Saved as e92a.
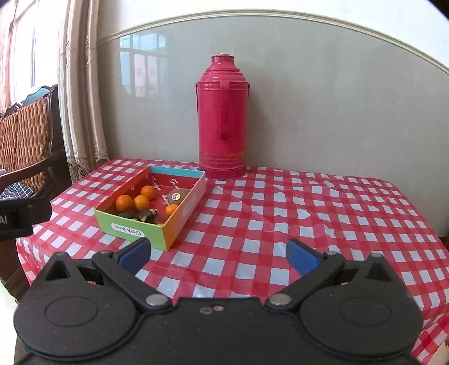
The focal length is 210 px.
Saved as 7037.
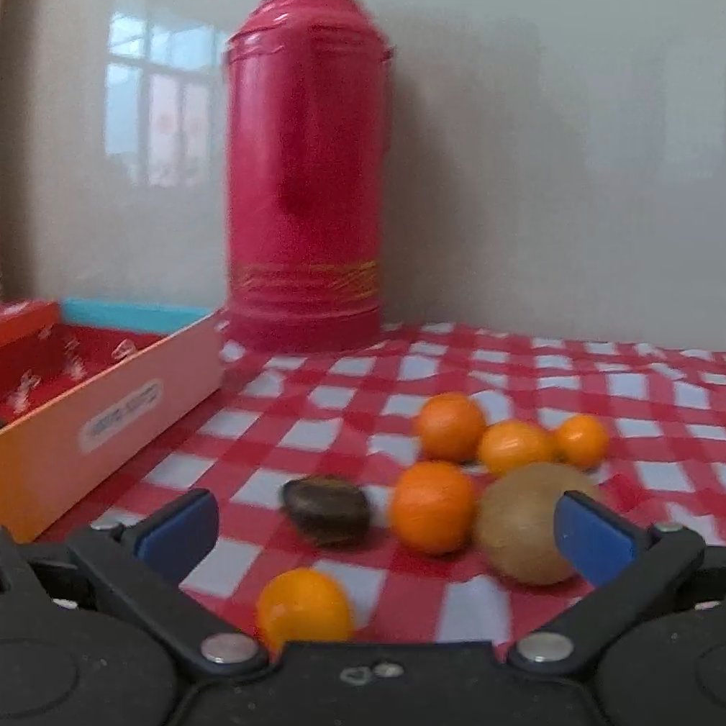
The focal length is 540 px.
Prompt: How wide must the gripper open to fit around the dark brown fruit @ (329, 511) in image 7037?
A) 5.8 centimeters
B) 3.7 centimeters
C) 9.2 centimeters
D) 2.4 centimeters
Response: B

